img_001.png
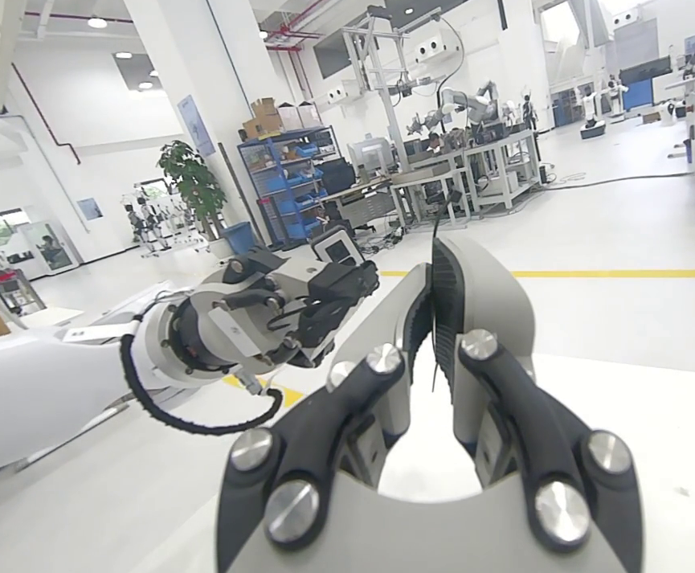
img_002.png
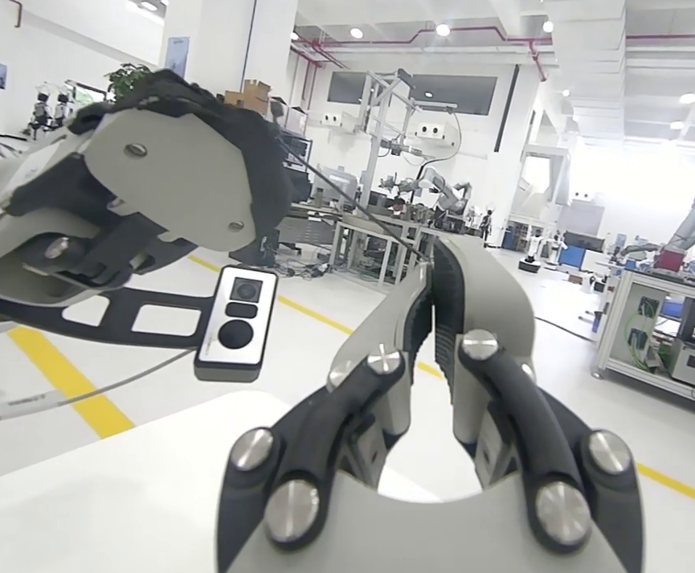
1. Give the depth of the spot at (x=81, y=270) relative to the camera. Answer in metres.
0.14 m.
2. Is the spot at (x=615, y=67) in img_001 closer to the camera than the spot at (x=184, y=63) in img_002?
No.
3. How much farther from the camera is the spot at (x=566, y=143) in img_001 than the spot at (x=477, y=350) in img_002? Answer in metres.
4.91 m.
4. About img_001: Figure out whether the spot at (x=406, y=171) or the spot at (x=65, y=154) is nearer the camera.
The spot at (x=406, y=171).
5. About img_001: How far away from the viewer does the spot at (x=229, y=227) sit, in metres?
4.96 m.
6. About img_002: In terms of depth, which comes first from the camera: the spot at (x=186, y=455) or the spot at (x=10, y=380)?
The spot at (x=186, y=455).
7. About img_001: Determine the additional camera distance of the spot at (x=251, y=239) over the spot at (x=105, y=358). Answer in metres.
4.45 m.
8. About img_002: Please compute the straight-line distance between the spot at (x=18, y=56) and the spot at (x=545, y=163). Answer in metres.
8.21 m.
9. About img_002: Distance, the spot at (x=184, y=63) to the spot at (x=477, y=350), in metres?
4.61 m.
